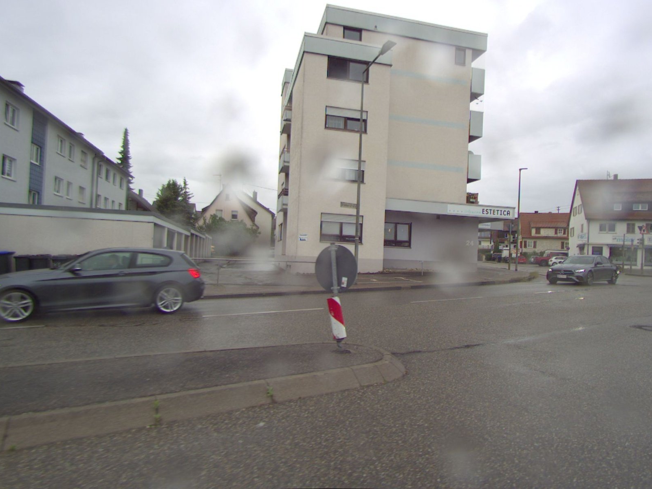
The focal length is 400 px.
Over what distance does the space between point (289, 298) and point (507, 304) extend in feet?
25.2

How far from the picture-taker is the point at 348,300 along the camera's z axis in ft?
16.5

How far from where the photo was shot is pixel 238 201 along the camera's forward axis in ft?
195

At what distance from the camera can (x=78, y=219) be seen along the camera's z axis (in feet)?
45.2

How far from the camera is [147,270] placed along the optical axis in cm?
865

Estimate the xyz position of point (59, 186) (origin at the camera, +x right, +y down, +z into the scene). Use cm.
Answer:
(-1805, -379, 2756)

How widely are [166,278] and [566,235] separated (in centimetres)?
7124

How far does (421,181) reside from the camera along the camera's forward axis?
2548cm

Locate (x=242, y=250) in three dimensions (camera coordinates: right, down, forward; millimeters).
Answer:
(-12231, 875, 59316)

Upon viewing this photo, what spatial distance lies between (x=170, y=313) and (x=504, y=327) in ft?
22.5

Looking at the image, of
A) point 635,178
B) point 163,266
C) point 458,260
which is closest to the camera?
point 163,266

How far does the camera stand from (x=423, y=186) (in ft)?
83.7

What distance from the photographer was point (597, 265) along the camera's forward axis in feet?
62.5

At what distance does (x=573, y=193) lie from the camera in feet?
202

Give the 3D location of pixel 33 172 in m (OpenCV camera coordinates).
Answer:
(-17.42, -4.14, 24.24)

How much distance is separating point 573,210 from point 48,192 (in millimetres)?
66505

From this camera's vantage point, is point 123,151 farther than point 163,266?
Yes

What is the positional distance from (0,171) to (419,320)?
82.0 ft

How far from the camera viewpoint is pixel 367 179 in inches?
901

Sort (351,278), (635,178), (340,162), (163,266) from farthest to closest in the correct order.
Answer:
(635,178)
(340,162)
(163,266)
(351,278)

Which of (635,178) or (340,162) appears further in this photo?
(635,178)

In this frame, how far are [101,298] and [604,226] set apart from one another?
64445 millimetres

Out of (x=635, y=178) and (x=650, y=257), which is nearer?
(x=650, y=257)
